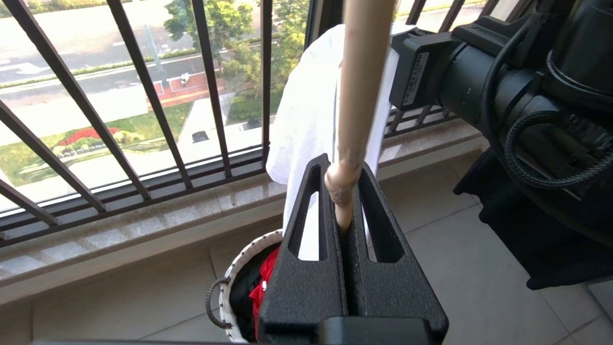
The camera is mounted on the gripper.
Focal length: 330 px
- Please report the distance between the lens and the stone sill at (x=136, y=219). Answer in mm.
- 1048 mm
- What distance separates the laundry basket at (x=225, y=289) from the camera? Answer in mm.
- 910 mm
- Find the distance between the stone sill at (x=136, y=219) and the point at (x=241, y=290). Answer in mm.
- 425 mm
- What distance separates the point at (x=167, y=327) from the laundry basket at (x=225, y=289)? Answer in mm.
- 368 mm
